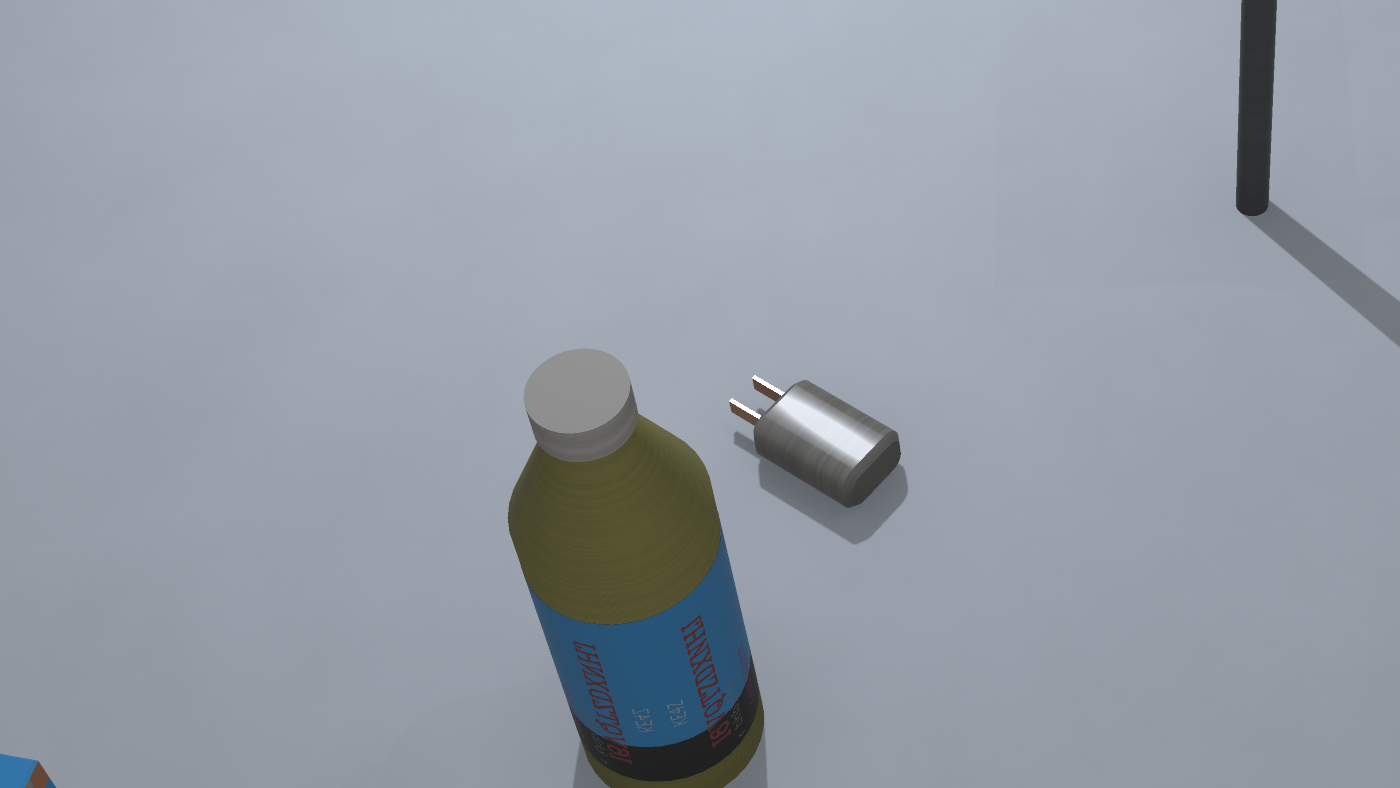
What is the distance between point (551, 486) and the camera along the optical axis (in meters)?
0.726

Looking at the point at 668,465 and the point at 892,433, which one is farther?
the point at 892,433

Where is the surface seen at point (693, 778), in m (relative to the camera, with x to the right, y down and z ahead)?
(-0.002, 0.122, 0.819)

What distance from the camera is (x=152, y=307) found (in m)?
1.000

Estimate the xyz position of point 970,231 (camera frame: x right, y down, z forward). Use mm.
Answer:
(101, -61, 964)

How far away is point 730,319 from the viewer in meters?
0.953

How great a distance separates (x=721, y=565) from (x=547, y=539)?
5.9cm

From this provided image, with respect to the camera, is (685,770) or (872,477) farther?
(872,477)

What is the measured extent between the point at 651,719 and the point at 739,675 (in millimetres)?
33

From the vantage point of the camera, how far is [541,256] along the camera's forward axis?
0.987 m

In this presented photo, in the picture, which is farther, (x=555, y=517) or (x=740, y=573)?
(x=740, y=573)

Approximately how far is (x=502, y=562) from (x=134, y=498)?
14.5 centimetres

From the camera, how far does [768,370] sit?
0.936m

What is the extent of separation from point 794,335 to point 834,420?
0.203ft

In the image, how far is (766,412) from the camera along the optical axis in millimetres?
900

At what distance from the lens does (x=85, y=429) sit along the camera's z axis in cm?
96.5

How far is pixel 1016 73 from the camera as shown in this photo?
3.319 feet
